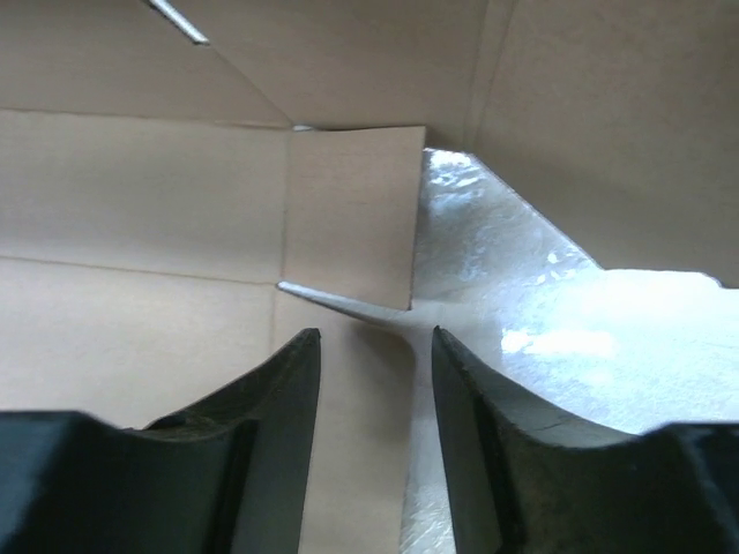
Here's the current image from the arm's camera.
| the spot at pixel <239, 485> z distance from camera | 6.7 cm. |
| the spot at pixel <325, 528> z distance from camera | 18.9 cm. |
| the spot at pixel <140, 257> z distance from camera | 18.0 cm. |
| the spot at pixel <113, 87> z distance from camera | 14.4 cm. |
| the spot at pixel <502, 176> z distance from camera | 15.0 cm. |
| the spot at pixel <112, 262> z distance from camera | 18.2 cm. |
